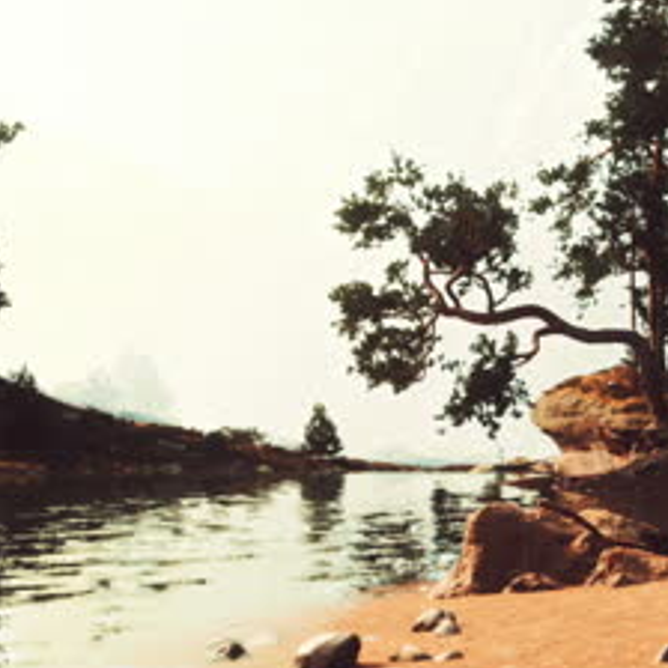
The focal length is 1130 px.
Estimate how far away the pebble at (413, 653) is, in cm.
849.2
